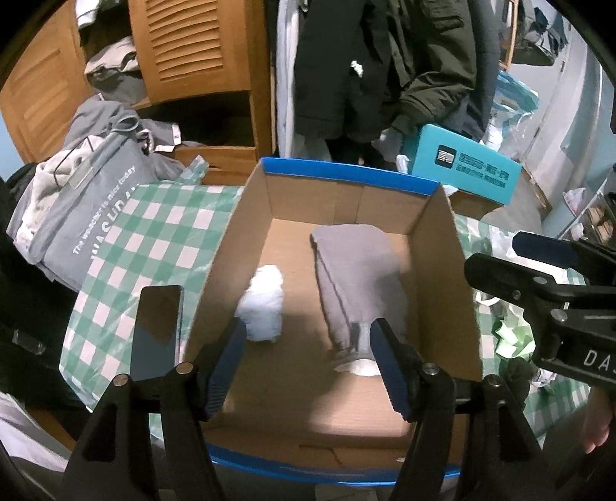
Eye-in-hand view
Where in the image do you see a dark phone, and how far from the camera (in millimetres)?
(x=155, y=331), 255 millimetres
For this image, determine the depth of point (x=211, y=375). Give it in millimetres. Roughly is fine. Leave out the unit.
69
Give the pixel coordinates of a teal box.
(x=462, y=169)
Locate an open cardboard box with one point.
(x=246, y=215)
